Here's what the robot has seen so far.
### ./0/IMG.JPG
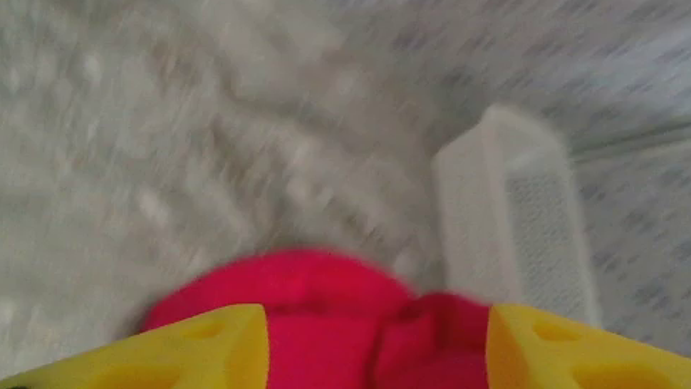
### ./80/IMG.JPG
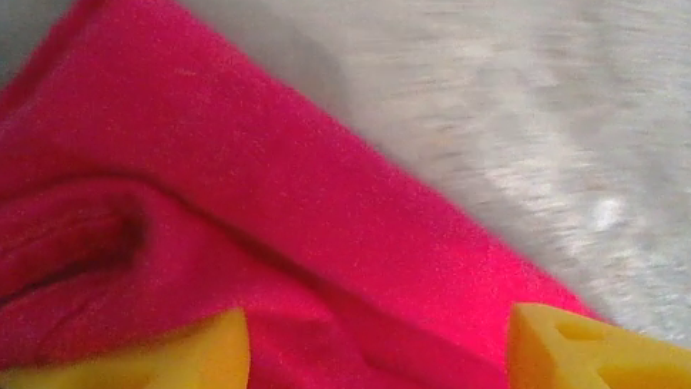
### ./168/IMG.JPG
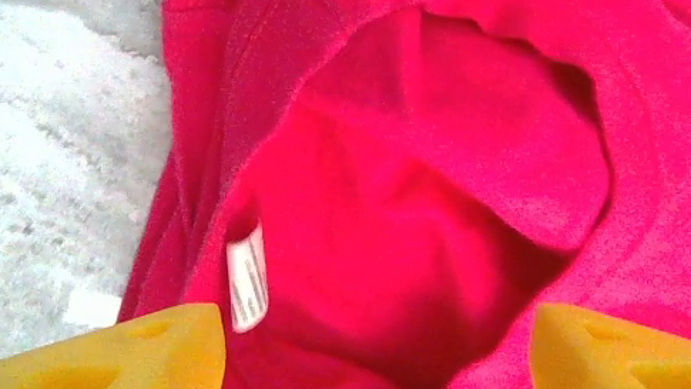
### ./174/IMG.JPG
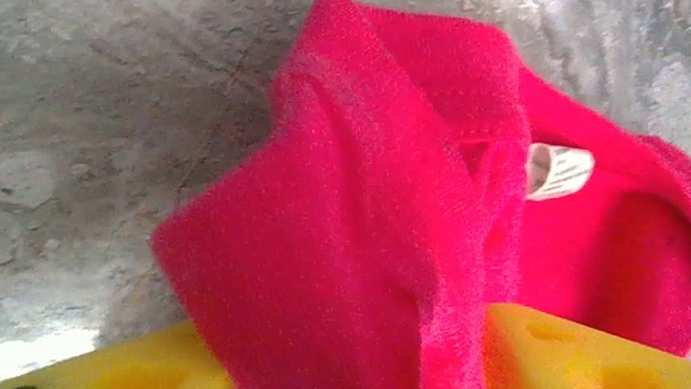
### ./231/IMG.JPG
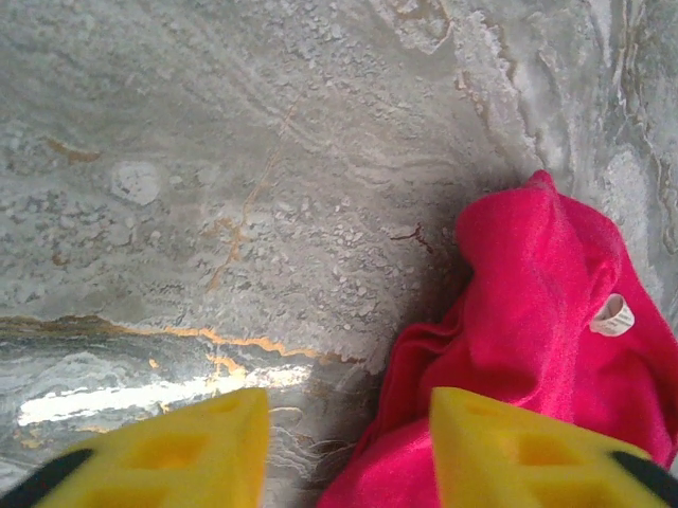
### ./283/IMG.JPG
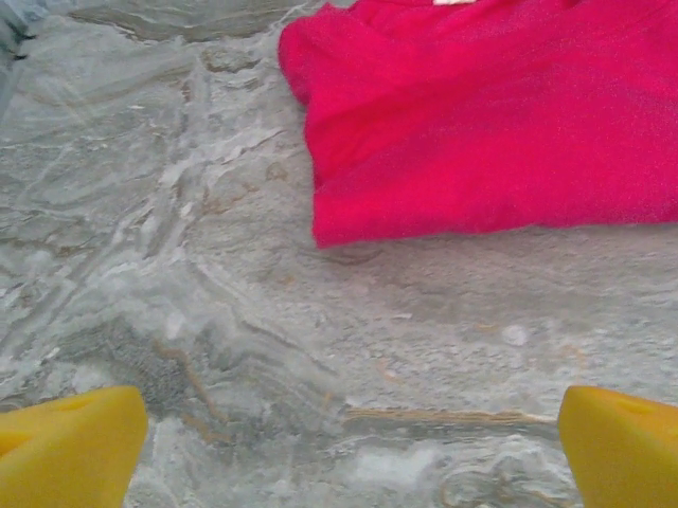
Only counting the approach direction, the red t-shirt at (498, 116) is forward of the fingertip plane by 14 cm.
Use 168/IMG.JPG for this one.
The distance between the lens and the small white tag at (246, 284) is 15 cm.
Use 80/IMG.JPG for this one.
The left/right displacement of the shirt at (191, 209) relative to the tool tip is 3 cm left.
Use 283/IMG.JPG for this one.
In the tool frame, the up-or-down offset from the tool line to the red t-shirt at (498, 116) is 5 cm up.
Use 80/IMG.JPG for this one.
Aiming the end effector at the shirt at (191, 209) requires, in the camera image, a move up.
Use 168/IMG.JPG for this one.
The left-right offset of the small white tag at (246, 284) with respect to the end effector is 4 cm left.
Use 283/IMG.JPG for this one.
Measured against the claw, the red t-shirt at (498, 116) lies right.
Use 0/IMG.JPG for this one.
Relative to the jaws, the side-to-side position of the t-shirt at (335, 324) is 3 cm left.
